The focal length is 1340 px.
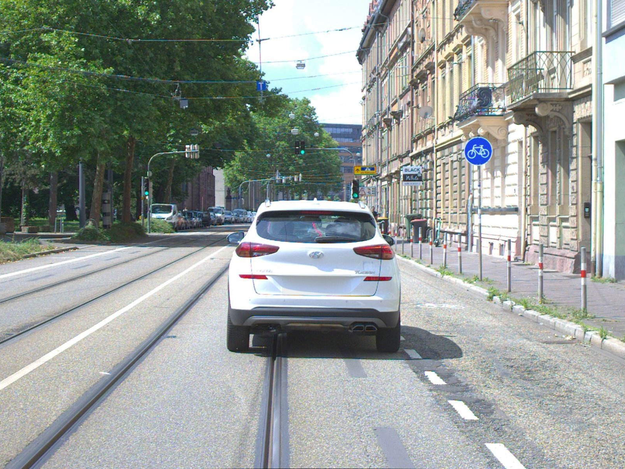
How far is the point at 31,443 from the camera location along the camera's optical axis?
28.0 feet

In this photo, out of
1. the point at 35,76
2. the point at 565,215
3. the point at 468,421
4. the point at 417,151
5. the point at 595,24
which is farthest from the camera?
the point at 417,151

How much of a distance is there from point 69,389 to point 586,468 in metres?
4.80

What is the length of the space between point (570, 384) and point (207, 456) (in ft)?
16.0

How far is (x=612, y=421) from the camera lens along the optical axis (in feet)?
33.1

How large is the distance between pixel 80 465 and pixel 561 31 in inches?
1075

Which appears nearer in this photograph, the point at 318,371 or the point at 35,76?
the point at 318,371

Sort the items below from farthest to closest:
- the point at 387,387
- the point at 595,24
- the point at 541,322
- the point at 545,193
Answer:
the point at 545,193 → the point at 595,24 → the point at 541,322 → the point at 387,387

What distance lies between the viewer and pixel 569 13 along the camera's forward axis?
3211cm

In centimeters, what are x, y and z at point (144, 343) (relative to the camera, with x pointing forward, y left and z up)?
(1519, 191, -123)

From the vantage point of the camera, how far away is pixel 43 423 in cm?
953

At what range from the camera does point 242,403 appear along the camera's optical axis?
10707 millimetres

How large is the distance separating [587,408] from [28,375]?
16.1ft

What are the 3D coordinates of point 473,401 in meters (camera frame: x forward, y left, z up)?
(10.97, -1.32, -1.36)

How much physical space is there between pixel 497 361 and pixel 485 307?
785cm

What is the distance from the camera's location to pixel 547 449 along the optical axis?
8848 mm

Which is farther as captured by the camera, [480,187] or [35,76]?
[35,76]

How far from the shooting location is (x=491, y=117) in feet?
128

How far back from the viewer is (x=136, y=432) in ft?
30.1

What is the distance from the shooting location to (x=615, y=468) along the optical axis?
8206 millimetres

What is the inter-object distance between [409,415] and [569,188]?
24.2 metres

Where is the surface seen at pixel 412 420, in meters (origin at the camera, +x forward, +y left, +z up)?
(9.84, -0.73, -1.36)

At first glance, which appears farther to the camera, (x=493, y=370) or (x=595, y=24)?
(x=595, y=24)
